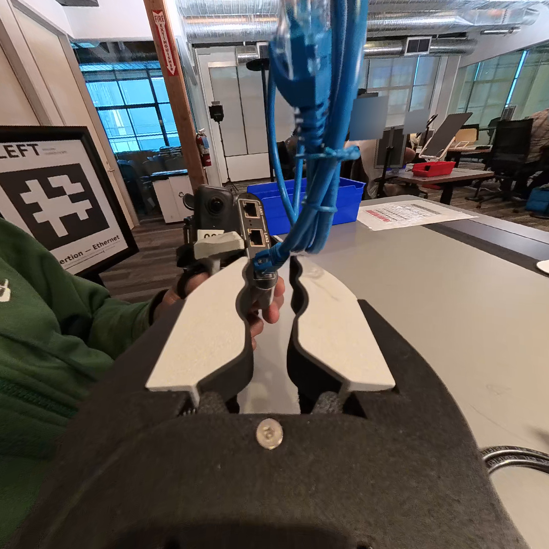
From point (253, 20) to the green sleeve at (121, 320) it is 220.5 inches.
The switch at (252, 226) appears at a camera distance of 6.7 inches.
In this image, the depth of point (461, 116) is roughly 92.5 inches.
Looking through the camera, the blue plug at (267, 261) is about 5.6 inches away.
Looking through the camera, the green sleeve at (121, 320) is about 12.0 inches away.
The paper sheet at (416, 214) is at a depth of 26.1 inches.
